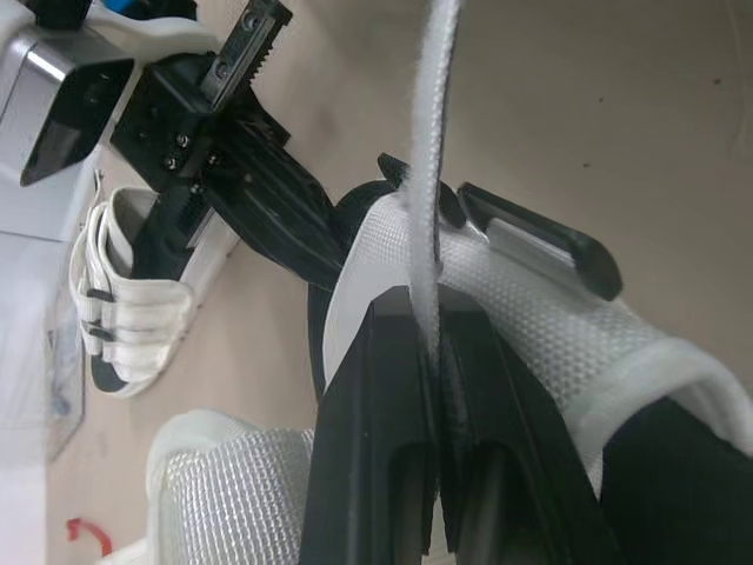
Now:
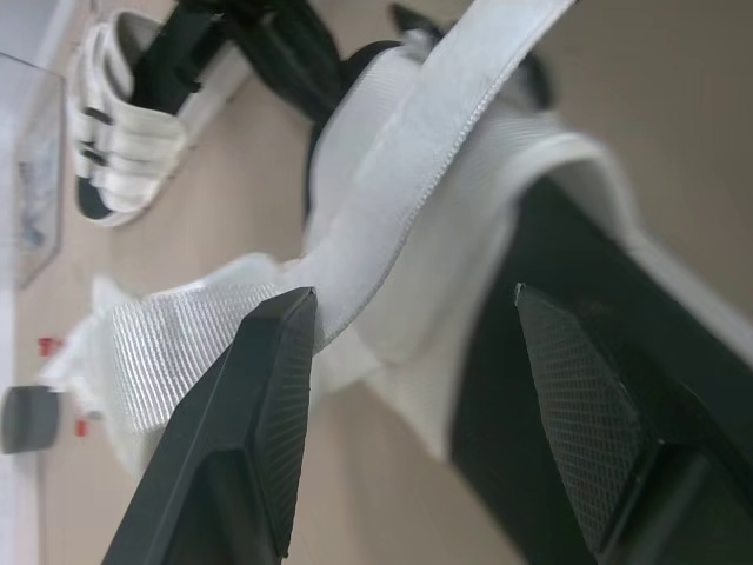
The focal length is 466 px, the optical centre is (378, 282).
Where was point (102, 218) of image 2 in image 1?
[118, 390]
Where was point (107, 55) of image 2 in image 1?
[107, 234]
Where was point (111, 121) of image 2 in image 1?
[114, 298]
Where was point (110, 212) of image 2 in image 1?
[124, 384]
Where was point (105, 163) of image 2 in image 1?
[113, 338]
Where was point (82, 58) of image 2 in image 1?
[85, 240]
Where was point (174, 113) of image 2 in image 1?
[177, 278]
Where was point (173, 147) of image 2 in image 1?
[180, 310]
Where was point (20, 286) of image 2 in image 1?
[50, 459]
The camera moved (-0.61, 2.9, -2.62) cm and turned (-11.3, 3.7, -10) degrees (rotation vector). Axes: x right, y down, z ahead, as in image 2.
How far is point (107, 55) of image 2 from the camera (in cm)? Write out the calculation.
Same point in image 1: (107, 234)
Lens distortion: small
Without the rotation = (107, 234) rotated by (11.3, -3.7, 10) degrees = (72, 79)
Disparity in x = 72 - 107 = -35 px
Pixels from centre = 72 - 378 = -306 px
Depth = (focal length · move right - pixels from centre · move ahead) / disparity = (466 · (-0.61) - (-306) · (-2.62)) / (-35) = (-284.26 - 801.72) / (-35) = -1085.98 / (-35) = 31.0 cm
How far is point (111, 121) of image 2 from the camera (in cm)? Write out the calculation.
Same point in image 1: (114, 298)
Lens distortion: small
Without the rotation = (114, 298) rotated by (11.3, -3.7, 10) degrees = (76, 152)
Disparity in x = 76 - 111 = -35 px
Pixels from centre = 76 - 378 = -302 px
Depth = (focal length · move right - pixels from centre · move ahead) / disparity = (466 · (-0.61) - (-302) · (-2.62)) / (-35) = (-284.26 - 791.24) / (-35) = -1075.5 / (-35) = 30.7 cm
